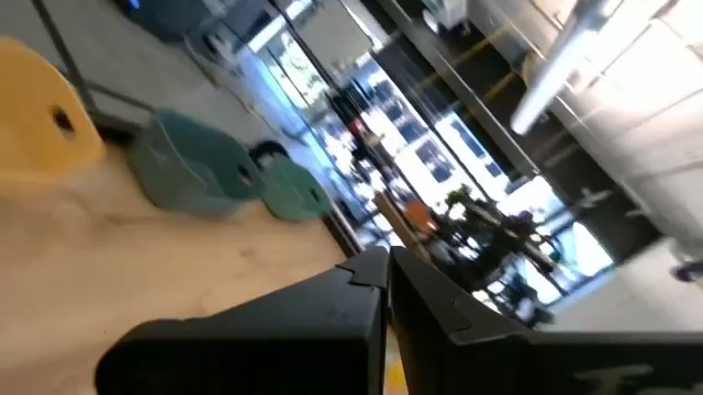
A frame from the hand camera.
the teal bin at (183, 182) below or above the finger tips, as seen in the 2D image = above
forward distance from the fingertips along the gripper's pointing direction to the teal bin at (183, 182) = 23 cm
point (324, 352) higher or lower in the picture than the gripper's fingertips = lower
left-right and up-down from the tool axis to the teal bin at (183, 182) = left: 18 cm / down: 4 cm
